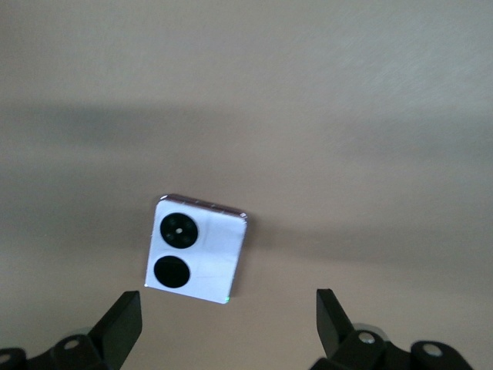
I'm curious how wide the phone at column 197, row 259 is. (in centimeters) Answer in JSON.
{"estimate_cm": 7.3}
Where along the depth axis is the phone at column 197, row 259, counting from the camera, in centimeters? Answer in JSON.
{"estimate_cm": 24.5}
